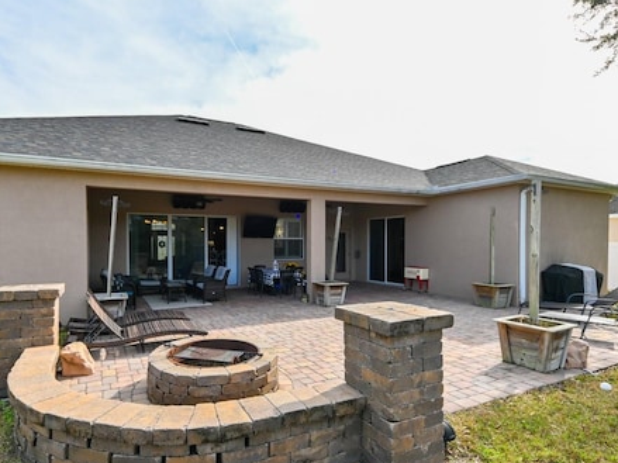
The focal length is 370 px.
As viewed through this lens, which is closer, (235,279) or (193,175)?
(193,175)

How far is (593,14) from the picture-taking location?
6.93 meters

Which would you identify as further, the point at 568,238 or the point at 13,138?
the point at 568,238

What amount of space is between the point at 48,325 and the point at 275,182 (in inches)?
235

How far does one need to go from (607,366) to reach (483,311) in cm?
373

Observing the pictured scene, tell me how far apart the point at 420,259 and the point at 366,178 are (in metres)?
3.05

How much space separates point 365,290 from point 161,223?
6.73 m

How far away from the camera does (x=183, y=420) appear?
220 centimetres

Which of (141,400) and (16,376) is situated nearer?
(16,376)

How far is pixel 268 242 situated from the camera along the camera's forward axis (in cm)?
1260

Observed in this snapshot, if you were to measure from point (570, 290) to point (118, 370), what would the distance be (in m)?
9.79

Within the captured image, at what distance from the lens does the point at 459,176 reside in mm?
11716

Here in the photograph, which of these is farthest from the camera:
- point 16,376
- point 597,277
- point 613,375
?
point 597,277

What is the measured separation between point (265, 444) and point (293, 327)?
4.53 meters

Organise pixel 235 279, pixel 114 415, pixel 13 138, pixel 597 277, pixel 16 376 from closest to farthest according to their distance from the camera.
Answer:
pixel 114 415, pixel 16 376, pixel 13 138, pixel 597 277, pixel 235 279

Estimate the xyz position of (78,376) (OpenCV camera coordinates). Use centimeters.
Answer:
(-269, 168, 395)

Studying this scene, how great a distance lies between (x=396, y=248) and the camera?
1312 centimetres

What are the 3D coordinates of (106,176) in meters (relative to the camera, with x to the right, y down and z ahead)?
(-4.08, -1.10, 7.09)

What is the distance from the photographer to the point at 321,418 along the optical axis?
248 cm

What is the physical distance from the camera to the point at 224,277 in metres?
9.35

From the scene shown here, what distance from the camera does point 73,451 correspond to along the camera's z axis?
2.15 metres

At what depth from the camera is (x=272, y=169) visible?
9.74 metres

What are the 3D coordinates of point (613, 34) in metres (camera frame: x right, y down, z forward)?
(4.91, -3.20, 6.92)
